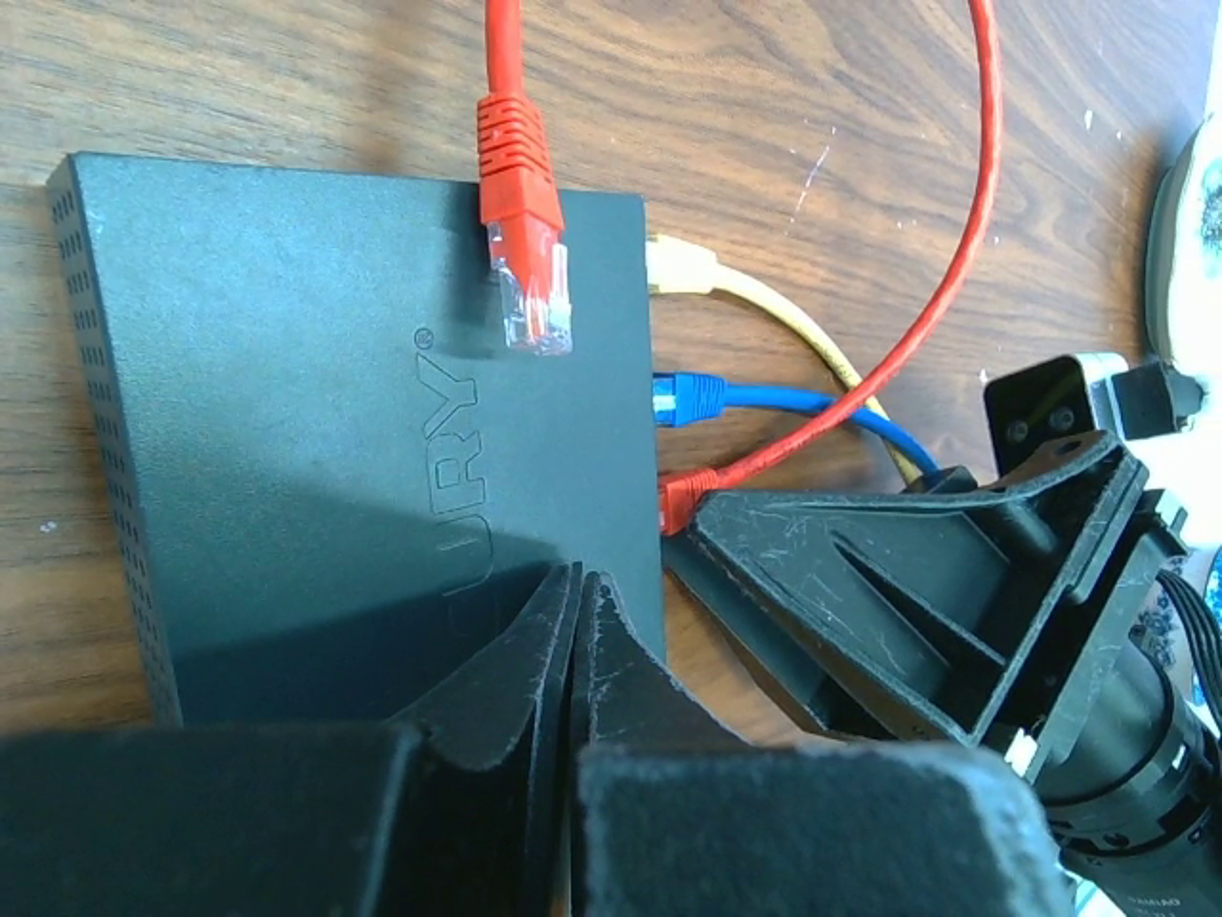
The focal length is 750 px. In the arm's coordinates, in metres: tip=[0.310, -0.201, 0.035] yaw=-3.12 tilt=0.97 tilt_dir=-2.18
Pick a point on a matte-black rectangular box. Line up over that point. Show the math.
Matte-black rectangular box: pixel (350, 482)
Going straight down, the gripper lands at: (500, 559)
Error right in the image ≈ -0.045 m
Error up in the image ≈ 0.025 m
Image right, in the arm's axes = (cos(yaw), sin(yaw)) = (cos(-3.12), sin(-3.12)) = (-1.000, -0.022)
Image up, in the arm's axes = (-sin(yaw), cos(yaw)) = (0.022, -1.000)
Move = error right × image right + error up × image up = -0.045 × (-1.000, -0.022) + 0.025 × (0.022, -1.000) = (0.046, -0.024) m
Target = tip + move = (0.310, -0.201) + (0.046, -0.024) = (0.356, -0.225) m
Length of the move = √(0.046² + (-0.024)²) = 0.052 m
Lined up before the move (within 0.02 m)? 0.052 ≥ 0.02, so no
